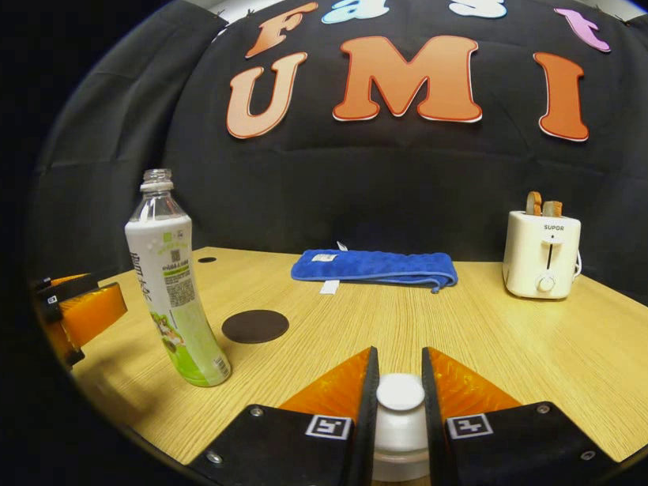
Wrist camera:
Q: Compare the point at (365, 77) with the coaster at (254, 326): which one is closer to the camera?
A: I'd say the coaster at (254, 326).
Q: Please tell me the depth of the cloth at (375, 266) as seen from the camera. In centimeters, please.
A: About 50.4 cm from the camera.
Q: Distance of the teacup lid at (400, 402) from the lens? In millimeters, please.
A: Close to 84 mm.
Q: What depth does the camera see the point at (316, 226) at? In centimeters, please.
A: I'd say 68.1 cm.
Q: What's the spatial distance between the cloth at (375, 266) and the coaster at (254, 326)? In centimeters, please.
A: Looks like 28.0 cm.
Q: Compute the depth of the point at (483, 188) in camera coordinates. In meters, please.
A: That's 0.500 m.
